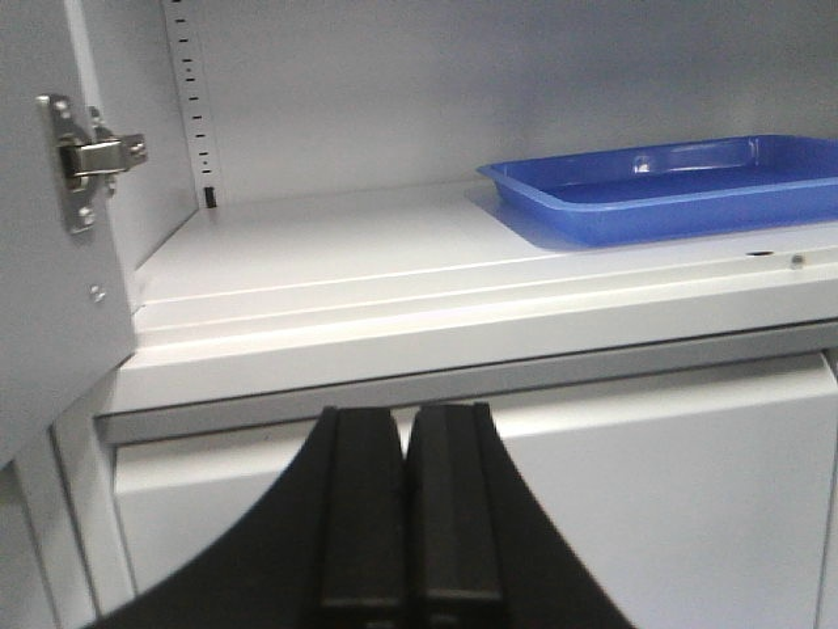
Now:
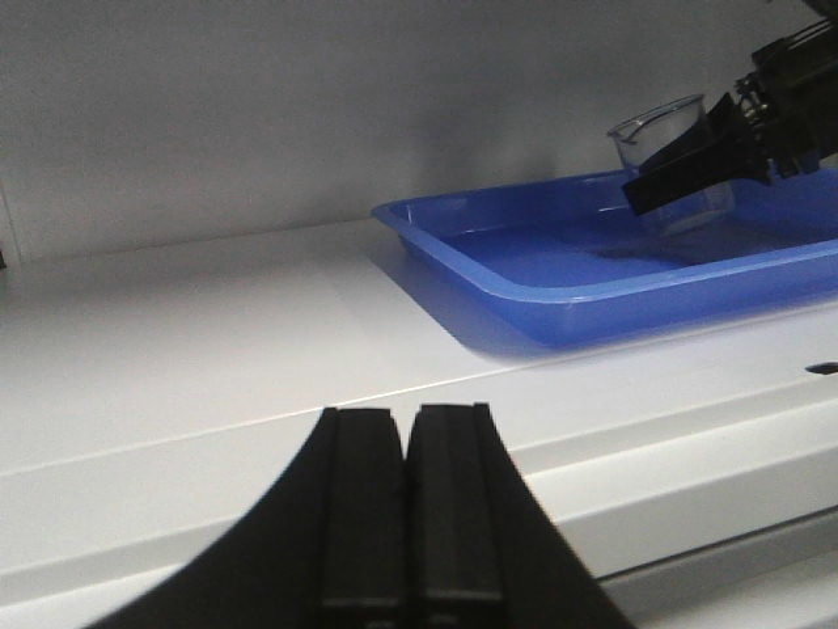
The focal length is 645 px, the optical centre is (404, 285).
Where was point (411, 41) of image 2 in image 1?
[517, 38]
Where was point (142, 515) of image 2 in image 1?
[351, 303]
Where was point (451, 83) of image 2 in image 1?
[547, 71]
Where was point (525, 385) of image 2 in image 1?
[567, 261]
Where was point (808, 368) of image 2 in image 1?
[748, 253]
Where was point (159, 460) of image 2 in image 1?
[354, 287]
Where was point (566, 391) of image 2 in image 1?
[592, 263]
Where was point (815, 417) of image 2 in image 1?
[744, 277]
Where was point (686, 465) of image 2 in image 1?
[652, 294]
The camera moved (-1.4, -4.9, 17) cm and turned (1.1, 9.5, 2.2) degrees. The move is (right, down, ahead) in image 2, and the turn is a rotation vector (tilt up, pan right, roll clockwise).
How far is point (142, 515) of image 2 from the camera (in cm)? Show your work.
In image 1: (351, 303)
Lens distortion: small
Corrected for the turn = (351, 303) rotated by (-1.1, -9.5, -2.2) degrees = (242, 320)
Shift in y = 320 - 515 = -195 px
Pixels from centre = 320 - 285 = 35 px
Depth = (focal length * move down - pixels from centre * move ahead) / shift = (645 * (-4.9) - 35 * 17) / (-195) = (-3160.5 - 595) / (-195) = -3755.5 / (-195) = 19.3 cm
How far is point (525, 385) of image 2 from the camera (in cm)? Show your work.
In image 1: (567, 261)
Lens distortion: small
Corrected for the turn = (567, 261) rotated by (-1.1, -9.5, -2.2) degrees = (456, 270)
Shift in y = 270 - 385 = -115 px
Pixels from centre = 270 - 285 = -15 px
Depth = (focal length * move down - pixels from centre * move ahead) / shift = (645 * (-4.9) - (-15) * 17) / (-115) = (-3160.5 - (-255)) / (-115) = -2905.5 / (-115) = 25.3 cm
